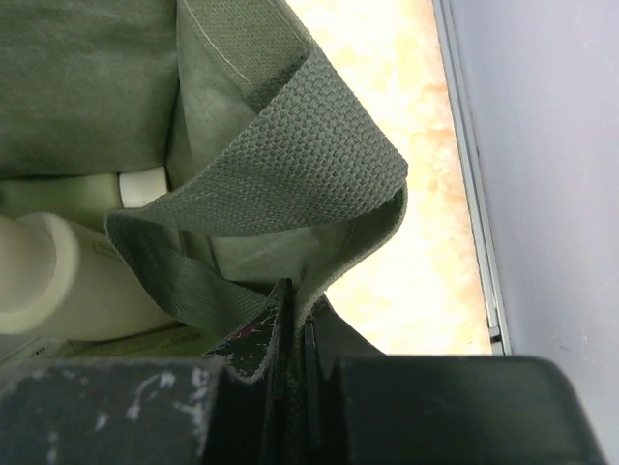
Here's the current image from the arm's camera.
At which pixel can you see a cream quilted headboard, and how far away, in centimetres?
I'd need a view that shows the cream quilted headboard, and this one doesn't.
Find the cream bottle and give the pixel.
[58, 275]
